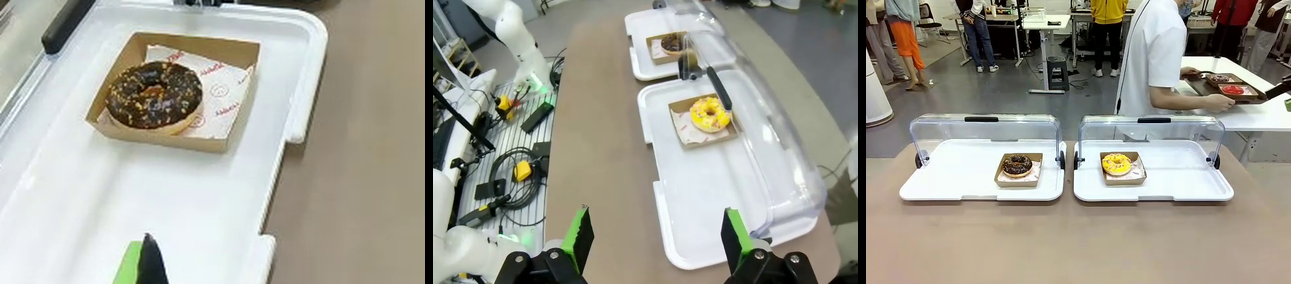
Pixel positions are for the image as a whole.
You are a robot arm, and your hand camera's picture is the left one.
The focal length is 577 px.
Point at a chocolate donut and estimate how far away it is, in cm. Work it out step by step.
Pixel: (153, 96)
Opposite edges: (105, 95), (201, 95)
Span in pixels = 201 - 105 = 96 px
Actual span ≈ 9.1 cm
Distance = focal length · actual span / span in pixels = 577 · 9.1 / 96 = 54.7 cm
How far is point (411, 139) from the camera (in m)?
0.524
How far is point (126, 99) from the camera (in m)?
0.532
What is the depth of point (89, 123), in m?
0.518
